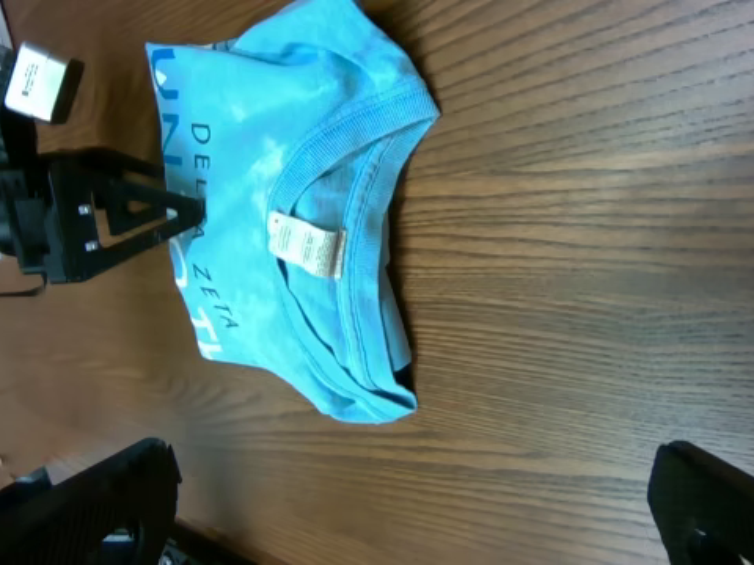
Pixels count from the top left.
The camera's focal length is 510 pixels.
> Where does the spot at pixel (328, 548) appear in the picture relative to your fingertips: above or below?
below
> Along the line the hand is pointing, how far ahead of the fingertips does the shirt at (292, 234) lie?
19.6 cm
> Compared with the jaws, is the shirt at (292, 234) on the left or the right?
left
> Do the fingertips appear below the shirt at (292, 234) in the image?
yes
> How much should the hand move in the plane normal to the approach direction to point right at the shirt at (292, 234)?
left 6.8 cm; down 2.3 cm
